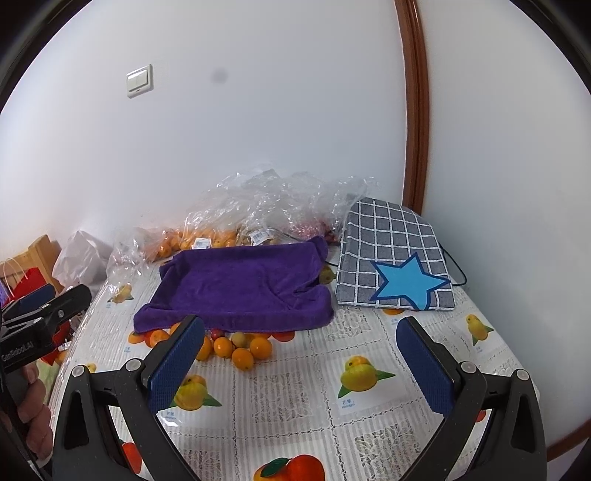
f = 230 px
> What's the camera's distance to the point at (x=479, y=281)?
Around 43.4cm.
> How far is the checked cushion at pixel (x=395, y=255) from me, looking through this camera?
The depth is 47.0cm.
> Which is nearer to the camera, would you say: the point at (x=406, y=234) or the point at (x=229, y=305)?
The nearer one is the point at (x=229, y=305).
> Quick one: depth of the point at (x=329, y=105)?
Roughly 53.6cm.
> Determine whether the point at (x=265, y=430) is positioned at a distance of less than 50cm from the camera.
Yes.
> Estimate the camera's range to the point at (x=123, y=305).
Roughly 40.4cm from the viewpoint.
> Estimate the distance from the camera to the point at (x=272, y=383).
Close to 28.2cm.
